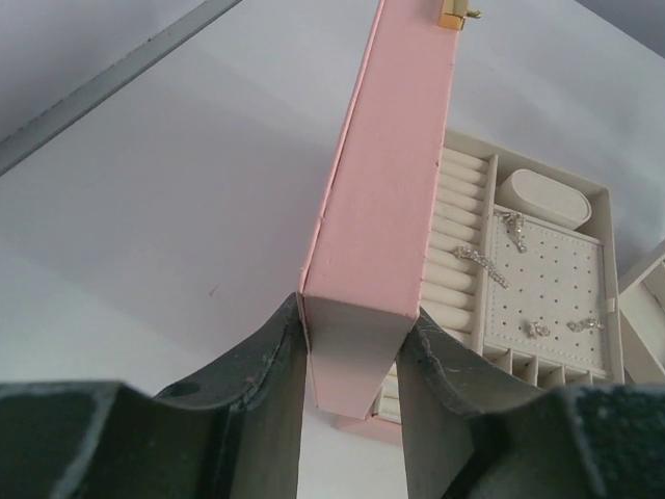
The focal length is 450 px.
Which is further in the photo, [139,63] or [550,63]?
[550,63]

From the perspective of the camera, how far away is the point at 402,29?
0.13 m

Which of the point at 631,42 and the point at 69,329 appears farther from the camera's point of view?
the point at 631,42

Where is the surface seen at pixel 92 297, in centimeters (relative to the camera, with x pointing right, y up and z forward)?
(-16.5, -3.3, 31.6)

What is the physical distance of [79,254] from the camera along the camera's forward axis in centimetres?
32.7

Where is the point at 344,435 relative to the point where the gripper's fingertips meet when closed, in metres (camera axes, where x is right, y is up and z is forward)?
(0.002, -0.112, 0.163)

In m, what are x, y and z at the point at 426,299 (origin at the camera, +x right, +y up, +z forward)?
(0.063, -0.033, 0.294)

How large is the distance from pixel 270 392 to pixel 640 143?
0.61m

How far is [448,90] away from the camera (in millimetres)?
123

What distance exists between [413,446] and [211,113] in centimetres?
36.1

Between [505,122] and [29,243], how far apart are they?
45.9 cm

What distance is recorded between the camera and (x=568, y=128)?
1.668 feet

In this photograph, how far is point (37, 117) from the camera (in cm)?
36.1

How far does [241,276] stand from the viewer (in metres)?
0.35

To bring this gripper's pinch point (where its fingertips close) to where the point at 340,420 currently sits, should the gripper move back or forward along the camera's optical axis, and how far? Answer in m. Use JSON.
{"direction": "forward", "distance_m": 0.161}

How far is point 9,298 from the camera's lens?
305 mm

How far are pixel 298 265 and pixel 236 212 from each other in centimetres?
6.7

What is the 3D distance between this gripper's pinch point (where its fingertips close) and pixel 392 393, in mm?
127

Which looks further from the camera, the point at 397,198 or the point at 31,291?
the point at 31,291

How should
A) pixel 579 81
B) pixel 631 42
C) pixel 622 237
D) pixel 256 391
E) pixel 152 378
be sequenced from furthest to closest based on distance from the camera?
pixel 631 42 > pixel 579 81 > pixel 622 237 > pixel 152 378 > pixel 256 391

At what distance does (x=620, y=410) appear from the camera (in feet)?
0.10

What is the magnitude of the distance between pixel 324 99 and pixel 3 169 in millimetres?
270

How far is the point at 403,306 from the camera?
0.10m

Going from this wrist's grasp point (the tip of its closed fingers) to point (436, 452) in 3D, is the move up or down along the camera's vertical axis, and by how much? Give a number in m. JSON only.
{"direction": "down", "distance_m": 0.018}

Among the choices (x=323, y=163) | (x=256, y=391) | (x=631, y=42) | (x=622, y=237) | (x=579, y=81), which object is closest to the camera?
(x=256, y=391)

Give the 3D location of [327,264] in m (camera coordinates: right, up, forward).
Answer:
(-0.001, -0.003, 0.099)

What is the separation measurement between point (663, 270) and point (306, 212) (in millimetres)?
329
